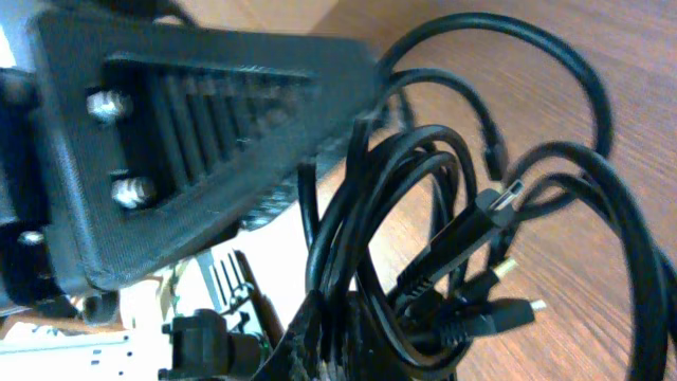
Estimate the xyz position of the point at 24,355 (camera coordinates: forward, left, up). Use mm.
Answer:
(324, 295, -157)

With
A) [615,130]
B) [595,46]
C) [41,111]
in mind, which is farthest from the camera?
[595,46]

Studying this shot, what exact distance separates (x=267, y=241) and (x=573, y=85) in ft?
1.69

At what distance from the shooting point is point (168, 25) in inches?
3.15

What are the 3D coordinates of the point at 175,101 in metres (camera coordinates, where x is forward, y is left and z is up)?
(0.087, 0.041, 0.022)

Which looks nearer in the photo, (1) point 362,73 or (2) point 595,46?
(1) point 362,73

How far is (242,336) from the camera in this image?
47.1 cm

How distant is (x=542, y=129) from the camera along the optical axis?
1.424 feet

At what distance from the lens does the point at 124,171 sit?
8.2cm

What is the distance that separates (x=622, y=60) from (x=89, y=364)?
2.251 ft

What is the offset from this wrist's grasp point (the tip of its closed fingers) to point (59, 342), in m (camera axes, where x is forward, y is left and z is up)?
(0.244, 0.275, -0.118)

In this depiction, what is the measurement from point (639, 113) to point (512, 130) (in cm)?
12.9

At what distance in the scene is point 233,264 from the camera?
60.7cm

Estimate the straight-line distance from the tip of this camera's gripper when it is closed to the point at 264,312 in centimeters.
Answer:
49.9

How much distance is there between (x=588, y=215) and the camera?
36.9 centimetres

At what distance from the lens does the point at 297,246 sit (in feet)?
1.87

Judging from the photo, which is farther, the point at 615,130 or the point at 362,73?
the point at 615,130

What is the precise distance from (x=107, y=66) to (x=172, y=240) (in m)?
0.04

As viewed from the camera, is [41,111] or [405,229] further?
[405,229]

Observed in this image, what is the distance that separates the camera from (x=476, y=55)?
53.5 centimetres

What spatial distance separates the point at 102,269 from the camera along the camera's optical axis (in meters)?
0.08

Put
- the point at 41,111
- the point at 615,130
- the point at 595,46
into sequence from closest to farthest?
the point at 41,111, the point at 615,130, the point at 595,46

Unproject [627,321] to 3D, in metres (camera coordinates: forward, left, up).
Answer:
(0.320, -0.275, -0.124)

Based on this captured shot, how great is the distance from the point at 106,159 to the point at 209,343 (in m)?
0.37

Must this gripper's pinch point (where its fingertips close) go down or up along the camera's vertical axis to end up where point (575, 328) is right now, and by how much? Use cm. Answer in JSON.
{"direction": "down", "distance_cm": 10.4}

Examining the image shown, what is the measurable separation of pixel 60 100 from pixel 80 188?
0.066ft

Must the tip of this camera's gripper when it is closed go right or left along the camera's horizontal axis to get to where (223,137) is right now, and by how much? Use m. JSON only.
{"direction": "left", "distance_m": 0.028}
